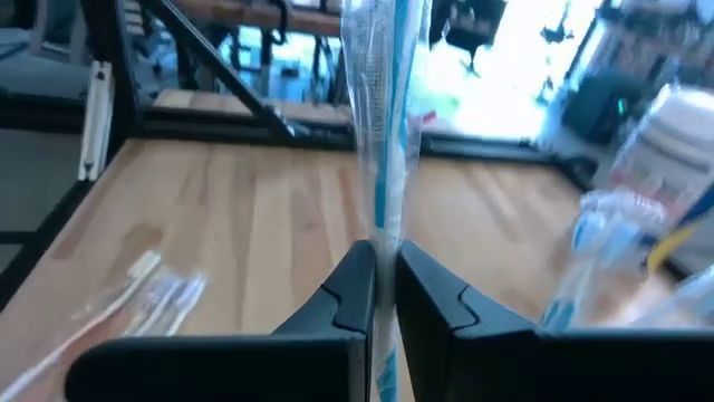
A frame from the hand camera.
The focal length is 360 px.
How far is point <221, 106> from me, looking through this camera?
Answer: 62.1 centimetres
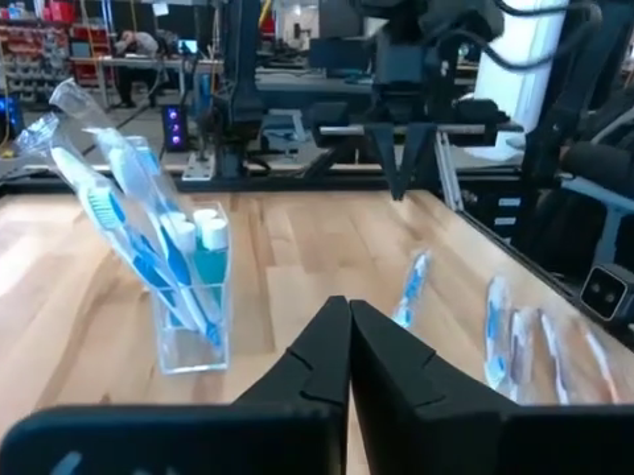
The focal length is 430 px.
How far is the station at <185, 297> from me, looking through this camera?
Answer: 32.0 centimetres
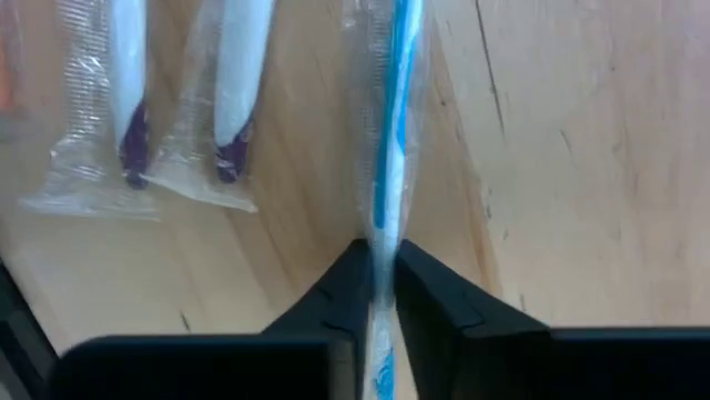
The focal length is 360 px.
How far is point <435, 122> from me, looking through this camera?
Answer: 8.7 centimetres
